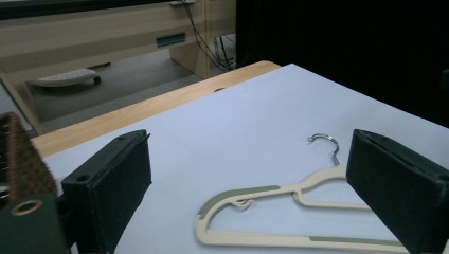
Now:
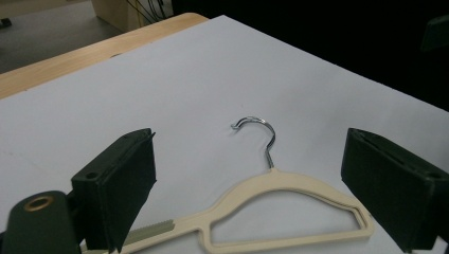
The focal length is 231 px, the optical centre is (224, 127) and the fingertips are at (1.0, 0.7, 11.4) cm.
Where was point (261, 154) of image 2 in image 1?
[329, 157]
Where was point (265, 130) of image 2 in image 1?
[330, 143]
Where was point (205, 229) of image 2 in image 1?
[299, 191]
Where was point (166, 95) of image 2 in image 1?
[259, 117]
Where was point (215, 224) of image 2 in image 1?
[303, 191]
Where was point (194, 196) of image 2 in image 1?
[288, 175]
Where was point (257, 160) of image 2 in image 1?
[327, 160]
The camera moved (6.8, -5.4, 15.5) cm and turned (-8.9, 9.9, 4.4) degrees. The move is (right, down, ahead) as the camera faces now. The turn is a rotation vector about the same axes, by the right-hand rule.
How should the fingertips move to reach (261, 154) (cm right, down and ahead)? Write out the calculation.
In image 1: (329, 157)
Lens distortion: small
Corrected for the turn = (329, 157) rotated by (8.9, -9.9, -4.4) degrees = (284, 114)
Shift in y = 114 − 154 = -40 px
Pixels from centre = 114 − 127 = -13 px
Depth = (focal length × move down − pixels from centre × move ahead) ÷ shift = (231 × (-5.4) − (-13) × 15.5) ÷ (-40) = (-1247.4 − (-201.5)) ÷ (-40) = -1045.9 ÷ (-40) = 26.1 cm
Right of the camera ≈ 4.1 cm
Down from the camera ≈ 3.2 cm
From the fingertips = (right, down, depth) − fingertips = (4.1, 3.2, 26.1) − (1.0, 0.7, 11.4) = (3.1, 2.5, 14.7) cm
Would closing now pinch that exact spot? no
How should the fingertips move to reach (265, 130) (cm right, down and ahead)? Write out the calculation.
In image 1: (330, 143)
Lens distortion: small
Corrected for the turn = (330, 143) rotated by (8.9, -9.9, -4.4) degrees = (285, 101)
Shift in y = 101 − 130 = -29 px
Pixels from centre = 101 − 127 = -26 px
Depth = (focal length × move down − pixels from centre × move ahead) ÷ shift = (231 × (-5.4) − (-26) × 15.5) ÷ (-29) = (-1247.4 − (-403)) ÷ (-29) = -844.4 ÷ (-29) = 29.1 cm
Right of the camera = (x − centre x) × depth ÷ focal length = (265 − 224) × 29.1 ÷ 231 = 5.2 cm
Down from the camera = (y − centre y) × depth ÷ focal length = (130 − 127) × 29.1 ÷ 231 = 0.4 cm
From the fingertips = (right, down, depth) − fingertips = (5.2, 0.4, 29.1) − (1.0, 0.7, 11.4) = (4.2, -0.3, 17.7) cm
Would closing now pinch that exact spot? no
